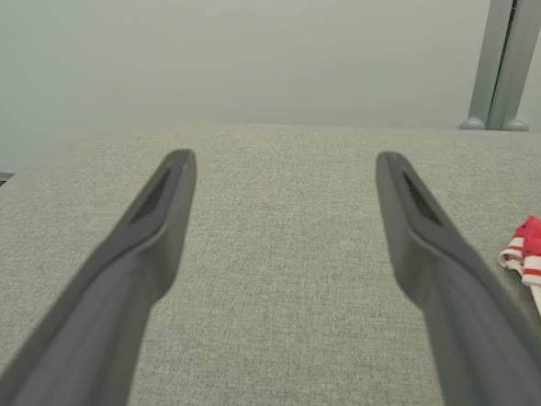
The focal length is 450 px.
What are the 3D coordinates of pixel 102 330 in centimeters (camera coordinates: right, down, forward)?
(-2.4, 1.8, 6.7)

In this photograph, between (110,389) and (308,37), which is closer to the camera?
(110,389)

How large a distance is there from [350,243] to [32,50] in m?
0.718

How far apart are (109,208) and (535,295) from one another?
0.940ft

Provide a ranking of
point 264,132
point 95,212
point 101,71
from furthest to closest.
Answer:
point 101,71 > point 264,132 > point 95,212

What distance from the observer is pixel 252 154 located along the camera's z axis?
1.317 feet

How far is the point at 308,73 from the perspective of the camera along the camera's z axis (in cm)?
71.0

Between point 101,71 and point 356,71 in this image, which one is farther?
point 101,71

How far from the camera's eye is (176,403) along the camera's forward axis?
22.3cm

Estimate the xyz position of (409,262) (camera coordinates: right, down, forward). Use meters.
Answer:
(0.026, 0.011, 0.086)

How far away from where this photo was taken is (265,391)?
0.225 meters

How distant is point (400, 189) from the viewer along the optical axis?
3.69 inches

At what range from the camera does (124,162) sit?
407mm

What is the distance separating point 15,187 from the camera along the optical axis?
0.402 m

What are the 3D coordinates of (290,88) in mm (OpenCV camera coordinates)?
(34, -192, 731)

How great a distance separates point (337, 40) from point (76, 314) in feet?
2.214

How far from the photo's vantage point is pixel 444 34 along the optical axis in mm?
643

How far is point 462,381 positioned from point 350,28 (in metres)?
0.663

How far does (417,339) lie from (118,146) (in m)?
0.323

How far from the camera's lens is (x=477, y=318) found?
0.232 feet

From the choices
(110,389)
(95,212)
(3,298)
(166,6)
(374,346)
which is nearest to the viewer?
(110,389)

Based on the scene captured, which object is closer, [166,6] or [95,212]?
[95,212]

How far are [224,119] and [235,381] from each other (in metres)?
0.605
